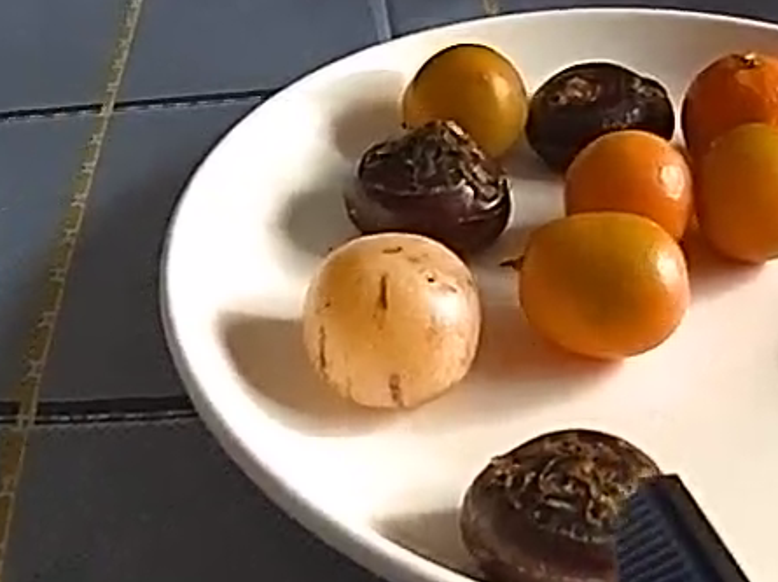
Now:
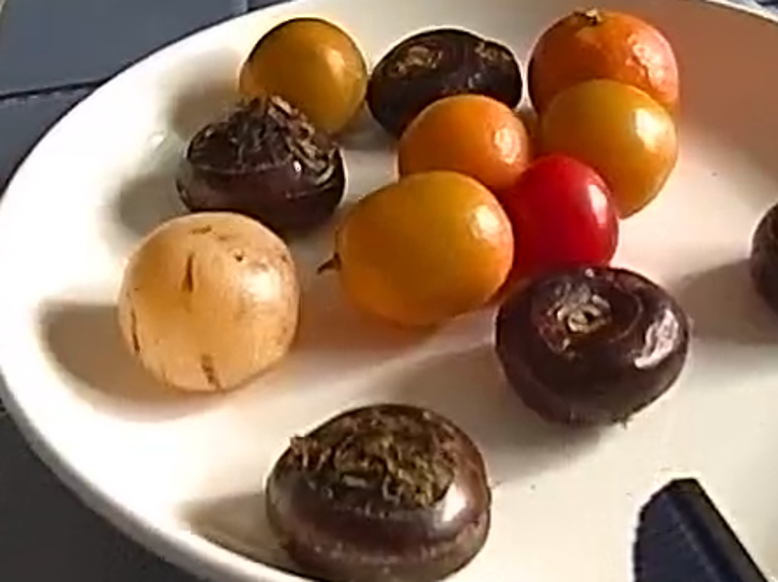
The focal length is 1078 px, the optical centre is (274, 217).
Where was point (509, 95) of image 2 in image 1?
[665, 131]
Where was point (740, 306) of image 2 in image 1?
out of view
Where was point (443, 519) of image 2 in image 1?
hidden
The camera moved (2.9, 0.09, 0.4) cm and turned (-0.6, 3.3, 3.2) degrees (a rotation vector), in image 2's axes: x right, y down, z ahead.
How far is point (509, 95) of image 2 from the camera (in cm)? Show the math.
In image 1: (665, 131)
Lens distortion: too large to triangulate
Estimated depth: about 31.5 cm
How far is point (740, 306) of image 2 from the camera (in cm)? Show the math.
In image 1: out of view, so can't triangulate
Estimated depth: about 24.8 cm
